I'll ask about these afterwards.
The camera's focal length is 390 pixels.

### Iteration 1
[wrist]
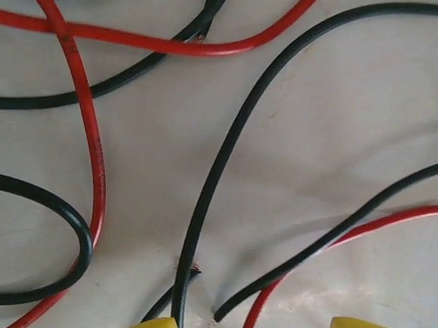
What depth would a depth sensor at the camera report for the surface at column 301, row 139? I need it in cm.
Around 11.8 cm.

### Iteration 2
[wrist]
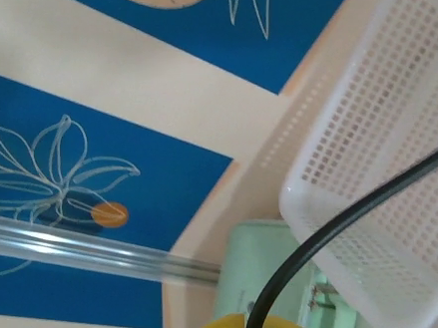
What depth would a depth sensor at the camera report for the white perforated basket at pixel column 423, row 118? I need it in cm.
The white perforated basket at pixel column 423, row 118 sits about 45.9 cm away.

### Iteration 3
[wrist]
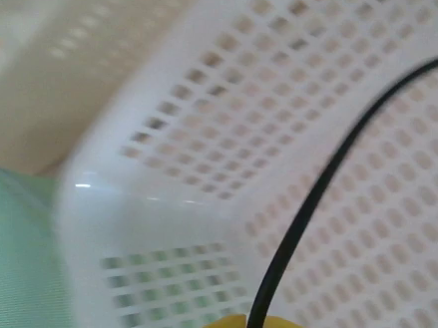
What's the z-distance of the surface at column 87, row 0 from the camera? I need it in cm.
Looks like 25.8 cm.
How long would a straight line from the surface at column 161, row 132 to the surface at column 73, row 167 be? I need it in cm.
Around 4.7 cm, point to point.
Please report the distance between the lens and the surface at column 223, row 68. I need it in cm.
It's about 18.6 cm away.

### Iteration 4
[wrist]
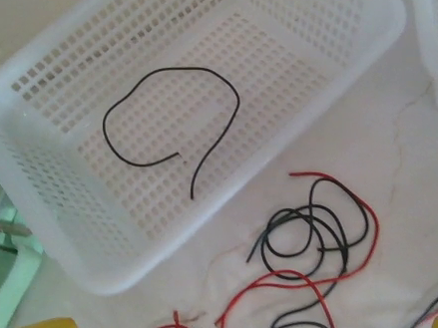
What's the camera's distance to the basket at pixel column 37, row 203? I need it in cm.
About 33.6 cm from the camera.
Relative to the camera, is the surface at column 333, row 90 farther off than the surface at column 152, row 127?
No.

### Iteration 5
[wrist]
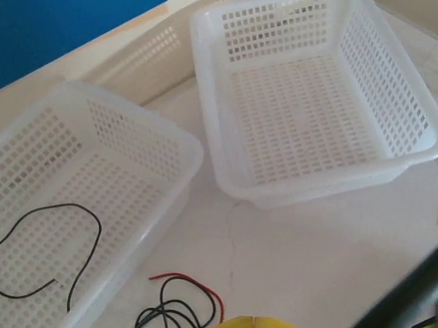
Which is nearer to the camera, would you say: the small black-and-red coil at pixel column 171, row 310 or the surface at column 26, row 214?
The small black-and-red coil at pixel column 171, row 310 is closest.

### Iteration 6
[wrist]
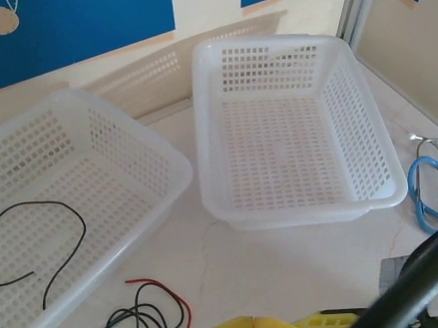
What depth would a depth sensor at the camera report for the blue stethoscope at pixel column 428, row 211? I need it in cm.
It's 56.8 cm away.
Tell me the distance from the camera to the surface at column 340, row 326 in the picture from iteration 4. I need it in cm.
Around 32.6 cm.
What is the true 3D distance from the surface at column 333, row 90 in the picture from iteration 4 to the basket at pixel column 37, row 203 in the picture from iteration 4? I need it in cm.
Best guess: 25.8 cm.
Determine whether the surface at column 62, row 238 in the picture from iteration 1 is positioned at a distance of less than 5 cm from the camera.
No.
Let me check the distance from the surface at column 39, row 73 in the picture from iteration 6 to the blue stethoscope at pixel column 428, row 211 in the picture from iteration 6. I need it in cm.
Close to 60.5 cm.
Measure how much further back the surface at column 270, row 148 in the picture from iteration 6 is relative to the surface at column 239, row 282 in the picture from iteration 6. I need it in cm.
by 13.3 cm
